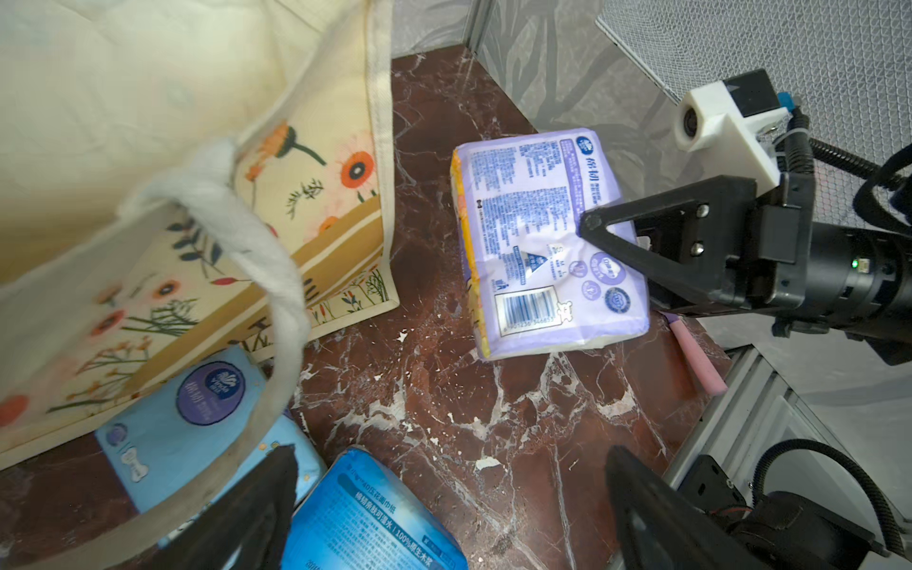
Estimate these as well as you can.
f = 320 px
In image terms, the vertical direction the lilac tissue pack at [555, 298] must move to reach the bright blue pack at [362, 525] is down.
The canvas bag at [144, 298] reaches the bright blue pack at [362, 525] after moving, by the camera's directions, 2.7 inches to the right, 6.4 inches down and 3.9 inches forward.
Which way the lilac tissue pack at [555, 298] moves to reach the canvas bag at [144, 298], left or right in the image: left.
